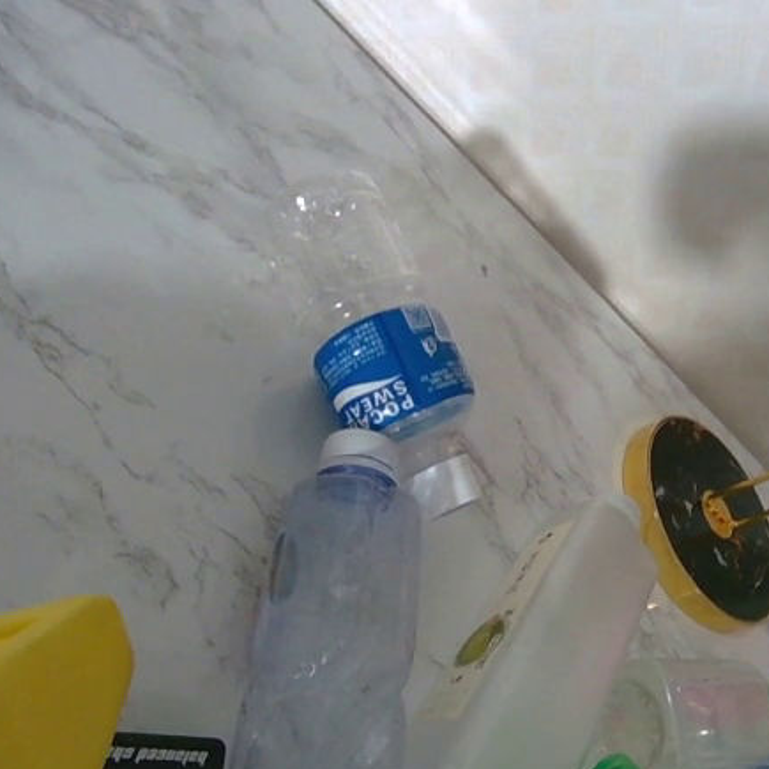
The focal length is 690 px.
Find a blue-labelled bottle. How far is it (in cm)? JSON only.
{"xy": [382, 363], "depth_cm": 28.9}
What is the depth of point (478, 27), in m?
0.46
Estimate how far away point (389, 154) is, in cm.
45.0
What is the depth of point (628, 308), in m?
0.57
